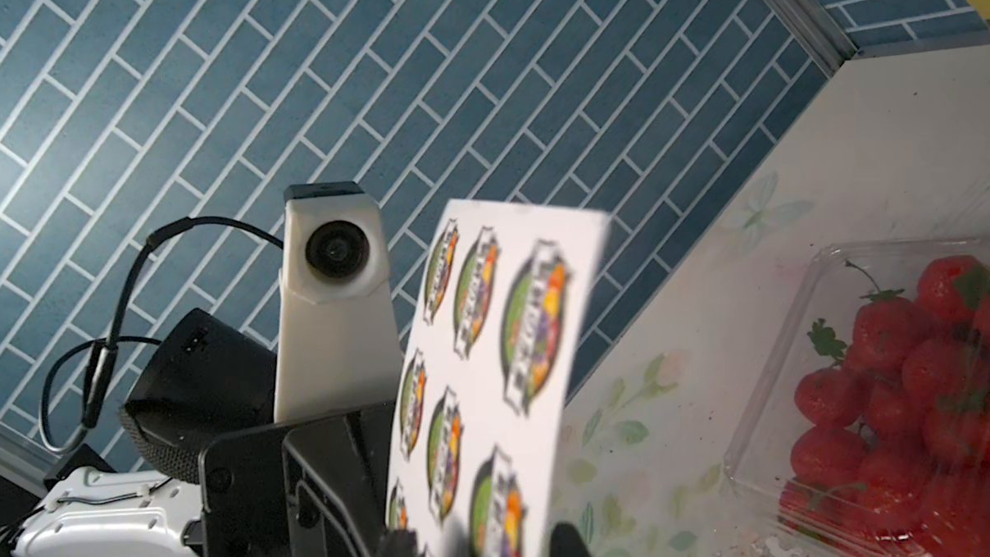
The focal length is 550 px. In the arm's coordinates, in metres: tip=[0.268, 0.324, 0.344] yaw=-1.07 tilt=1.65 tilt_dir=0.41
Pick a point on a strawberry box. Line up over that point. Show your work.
Strawberry box: at (935, 403)
Where the gripper would land: below the picture
Error right in the picture: about 0.095 m
Error up in the picture: about 0.193 m
Picture right, in the arm's axes = (cos(yaw), sin(yaw)) = (cos(-1.07), sin(-1.07)) = (0.480, -0.877)
Picture up, in the arm's axes = (-sin(yaw), cos(yaw)) = (0.877, 0.480)
Move = error right * picture right + error up * picture up = 0.095 * (0.480, -0.877) + 0.193 * (0.877, 0.480) = (0.215, 0.009) m
Target = tip + move = (0.268, 0.324) + (0.215, 0.009) = (0.483, 0.333) m
Length of the move = sqrt(0.215^2 + 0.009^2) = 0.215 m
Lined up already (within 0.02 m)? 0.215 >= 0.02, so no
